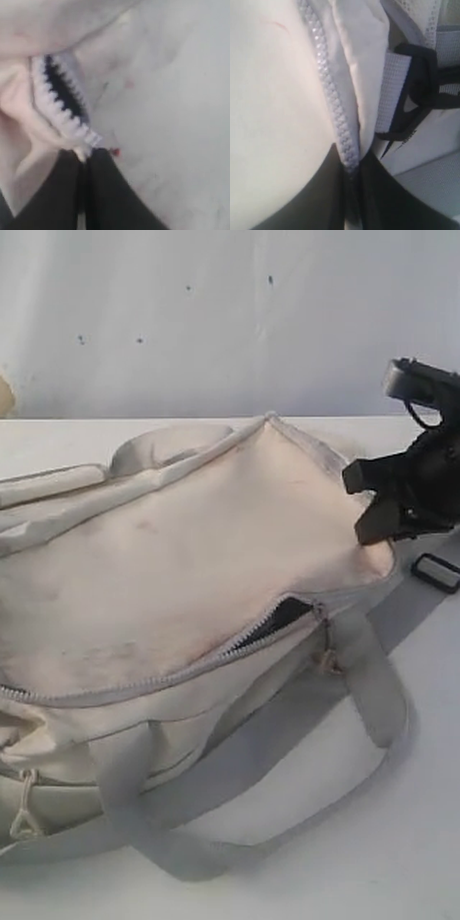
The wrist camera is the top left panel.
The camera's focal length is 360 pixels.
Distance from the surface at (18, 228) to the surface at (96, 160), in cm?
3.7

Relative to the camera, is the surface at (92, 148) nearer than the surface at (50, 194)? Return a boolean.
False

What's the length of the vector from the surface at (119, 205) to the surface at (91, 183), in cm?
1.6

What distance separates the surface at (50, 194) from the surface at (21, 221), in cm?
1.3

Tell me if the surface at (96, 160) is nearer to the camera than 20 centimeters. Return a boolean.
True

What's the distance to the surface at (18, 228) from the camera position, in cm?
7.3

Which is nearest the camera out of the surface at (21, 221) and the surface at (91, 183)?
surface at (21, 221)

